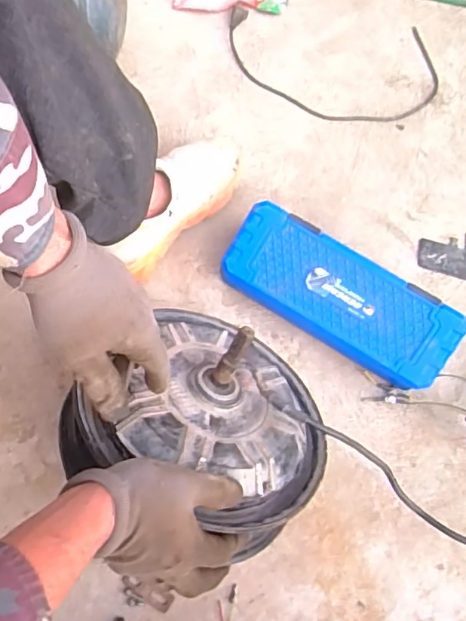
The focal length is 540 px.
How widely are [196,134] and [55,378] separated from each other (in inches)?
16.51

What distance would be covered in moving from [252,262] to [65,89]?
12.18 inches

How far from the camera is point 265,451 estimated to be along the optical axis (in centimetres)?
49.9

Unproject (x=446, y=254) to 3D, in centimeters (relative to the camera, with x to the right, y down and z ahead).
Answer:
(31.5, -8.4, 80.8)

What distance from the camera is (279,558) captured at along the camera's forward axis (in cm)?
63.4

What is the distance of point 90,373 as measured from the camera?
38.4 centimetres

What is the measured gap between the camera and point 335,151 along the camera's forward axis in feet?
2.75

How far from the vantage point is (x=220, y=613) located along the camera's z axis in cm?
61.2

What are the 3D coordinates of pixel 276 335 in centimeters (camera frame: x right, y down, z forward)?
(5.8, 3.3, 72.4)

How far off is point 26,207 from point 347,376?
1.662 feet

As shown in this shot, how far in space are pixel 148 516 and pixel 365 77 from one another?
78.6 centimetres

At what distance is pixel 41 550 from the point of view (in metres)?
0.34

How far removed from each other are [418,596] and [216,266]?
466 millimetres

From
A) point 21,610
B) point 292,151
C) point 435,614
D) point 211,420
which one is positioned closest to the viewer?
point 21,610

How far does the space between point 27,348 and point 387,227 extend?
0.54 m

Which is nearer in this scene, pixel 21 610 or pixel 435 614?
pixel 21 610

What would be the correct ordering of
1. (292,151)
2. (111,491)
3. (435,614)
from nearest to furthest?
(111,491)
(435,614)
(292,151)

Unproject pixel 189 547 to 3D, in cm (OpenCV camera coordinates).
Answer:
(-3.4, 18.2, 41.9)

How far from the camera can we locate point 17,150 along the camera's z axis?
0.31 metres

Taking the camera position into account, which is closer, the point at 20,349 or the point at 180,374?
the point at 180,374

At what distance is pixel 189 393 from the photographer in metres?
0.51

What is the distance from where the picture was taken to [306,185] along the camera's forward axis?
0.81 m

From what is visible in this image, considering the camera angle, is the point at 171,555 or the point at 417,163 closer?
the point at 171,555
